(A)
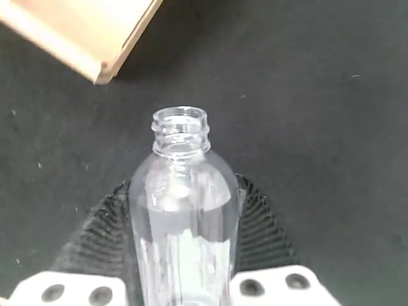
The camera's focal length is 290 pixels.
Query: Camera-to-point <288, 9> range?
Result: about 18.2 cm
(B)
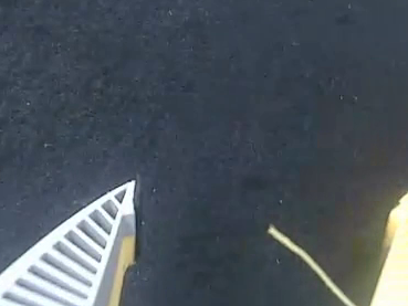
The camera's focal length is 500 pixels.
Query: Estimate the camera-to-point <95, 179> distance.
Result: about 19.4 cm
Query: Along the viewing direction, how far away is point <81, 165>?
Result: about 19.6 cm
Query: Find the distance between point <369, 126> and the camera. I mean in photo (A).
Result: about 20.7 cm
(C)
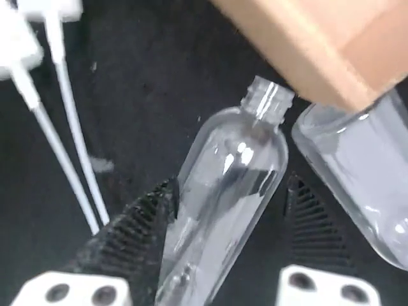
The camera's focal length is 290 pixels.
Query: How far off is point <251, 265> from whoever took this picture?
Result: about 17.2 cm
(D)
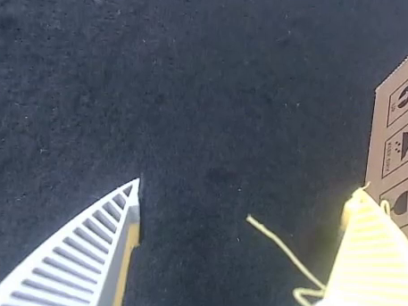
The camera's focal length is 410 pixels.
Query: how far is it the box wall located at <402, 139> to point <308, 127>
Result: about 4.9 cm
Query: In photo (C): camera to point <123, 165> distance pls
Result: about 15.1 cm
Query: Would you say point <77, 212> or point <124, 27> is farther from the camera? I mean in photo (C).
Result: point <77, 212>
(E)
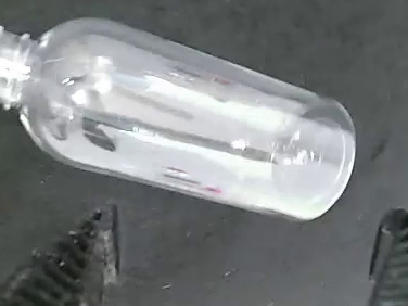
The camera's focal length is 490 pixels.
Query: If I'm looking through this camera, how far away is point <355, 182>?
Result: about 21.6 cm
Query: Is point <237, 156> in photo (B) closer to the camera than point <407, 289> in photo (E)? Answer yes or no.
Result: no
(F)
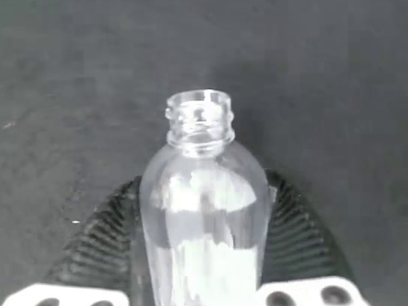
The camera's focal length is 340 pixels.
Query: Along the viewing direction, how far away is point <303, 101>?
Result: about 11.9 cm
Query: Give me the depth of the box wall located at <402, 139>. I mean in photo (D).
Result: about 19.9 cm
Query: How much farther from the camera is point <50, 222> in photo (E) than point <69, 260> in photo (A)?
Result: 9.9 cm
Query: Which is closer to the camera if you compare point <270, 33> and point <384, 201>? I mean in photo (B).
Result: point <384, 201>
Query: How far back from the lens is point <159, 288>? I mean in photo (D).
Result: about 17.0 cm
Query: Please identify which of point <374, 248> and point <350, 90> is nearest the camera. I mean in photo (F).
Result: point <350, 90>
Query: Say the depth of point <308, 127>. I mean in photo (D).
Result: about 23.0 cm
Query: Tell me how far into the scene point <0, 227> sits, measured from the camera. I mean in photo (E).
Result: about 17.8 cm
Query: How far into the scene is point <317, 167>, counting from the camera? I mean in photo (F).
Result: about 13.0 cm
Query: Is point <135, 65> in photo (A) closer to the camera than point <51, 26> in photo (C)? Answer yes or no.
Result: no
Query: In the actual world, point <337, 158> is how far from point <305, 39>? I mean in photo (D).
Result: about 9.0 cm
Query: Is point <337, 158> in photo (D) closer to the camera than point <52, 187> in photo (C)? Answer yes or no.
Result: no
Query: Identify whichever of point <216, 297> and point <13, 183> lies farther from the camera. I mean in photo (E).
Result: point <216, 297>
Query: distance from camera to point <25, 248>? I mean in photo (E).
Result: about 18.7 cm
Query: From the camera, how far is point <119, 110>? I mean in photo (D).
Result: about 21.1 cm
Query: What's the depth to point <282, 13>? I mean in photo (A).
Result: about 18.1 cm
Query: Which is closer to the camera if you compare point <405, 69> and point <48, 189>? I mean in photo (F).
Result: point <405, 69>
